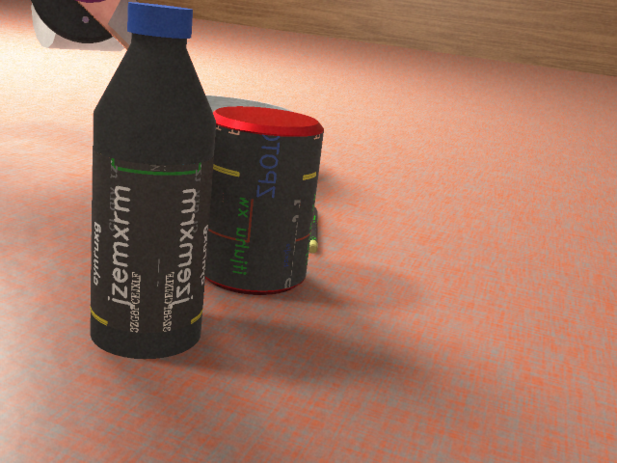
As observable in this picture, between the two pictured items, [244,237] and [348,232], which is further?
[348,232]

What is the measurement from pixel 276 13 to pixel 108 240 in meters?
3.68

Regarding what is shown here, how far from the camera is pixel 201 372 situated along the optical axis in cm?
34.3

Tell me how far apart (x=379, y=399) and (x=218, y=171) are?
0.559ft

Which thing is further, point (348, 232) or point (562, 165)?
point (562, 165)

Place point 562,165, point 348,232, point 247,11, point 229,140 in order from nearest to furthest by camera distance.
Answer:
point 229,140
point 348,232
point 562,165
point 247,11

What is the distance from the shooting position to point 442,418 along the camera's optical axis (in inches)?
12.97

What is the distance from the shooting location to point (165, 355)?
35.2 centimetres

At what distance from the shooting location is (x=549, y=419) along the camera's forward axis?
34.0cm

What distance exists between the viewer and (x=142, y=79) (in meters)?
0.31

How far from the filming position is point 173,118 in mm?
314

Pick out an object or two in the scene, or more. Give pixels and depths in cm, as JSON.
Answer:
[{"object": "can", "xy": [262, 199], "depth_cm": 41.3}, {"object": "pencil", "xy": [314, 233], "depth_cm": 54.5}]

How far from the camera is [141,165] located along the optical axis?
0.32 meters

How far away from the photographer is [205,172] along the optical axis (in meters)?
0.34

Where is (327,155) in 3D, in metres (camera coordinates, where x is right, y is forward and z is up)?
(0.024, 0.860, 0.096)

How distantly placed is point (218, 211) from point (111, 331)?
0.11 metres

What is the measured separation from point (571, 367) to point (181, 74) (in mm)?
271

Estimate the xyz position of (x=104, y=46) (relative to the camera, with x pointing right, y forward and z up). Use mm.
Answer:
(-205, 684, 185)
